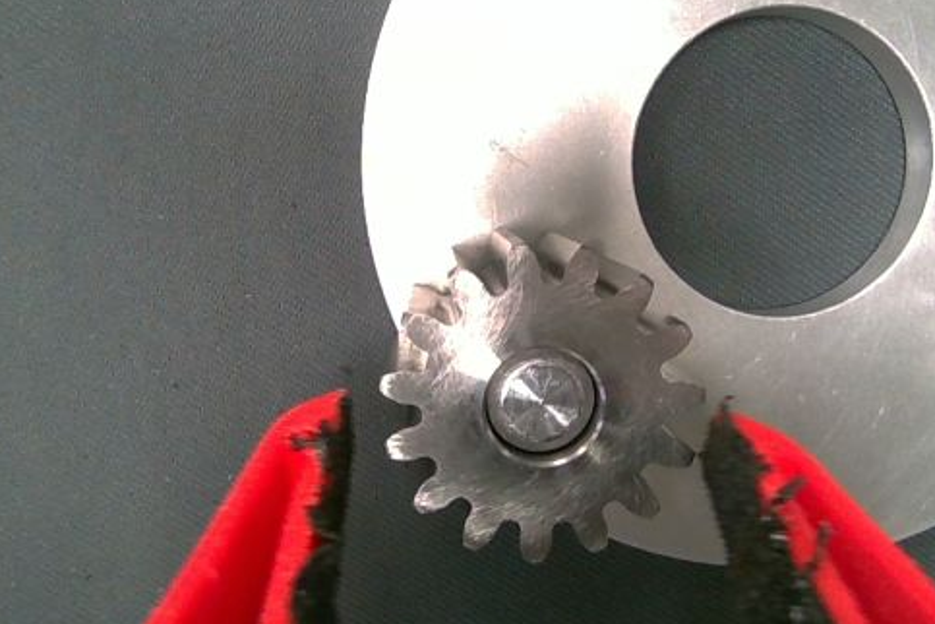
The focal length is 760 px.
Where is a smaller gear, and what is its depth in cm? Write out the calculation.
Position in the image: (533, 361)
Edge pixels: (399, 352), (694, 453)
Apparent size = √((694 − 399)² + (453 − 352)²) = 312 px
Real size ≈ 3.9 cm
Distance = focal length × real size / apparent size = 760 × 3.9 / 312 = 9.5 cm
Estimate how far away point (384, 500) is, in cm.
13.5
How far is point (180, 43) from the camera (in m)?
0.126
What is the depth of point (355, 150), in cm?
12.8
